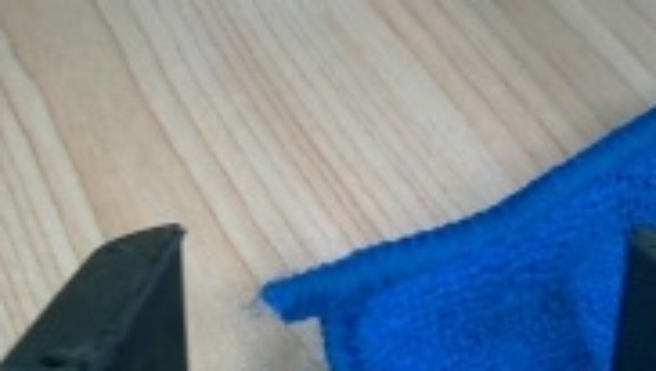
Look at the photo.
So is the surface at (70, 358) further from the camera than 10 centimeters, would you say?
Answer:
no
The surface at (398, 37) vs the surface at (470, 351): is the first one farther from the camera?
Answer:
yes
How far would I have to move to get from the surface at (592, 84) to the surface at (470, 351) in a straight line? Roughly is fine.
Answer:
6 centimeters
Compute the norm of the vector from the surface at (221, 297) to the surface at (398, 37). Roughly is fine.
Answer:
6 centimeters
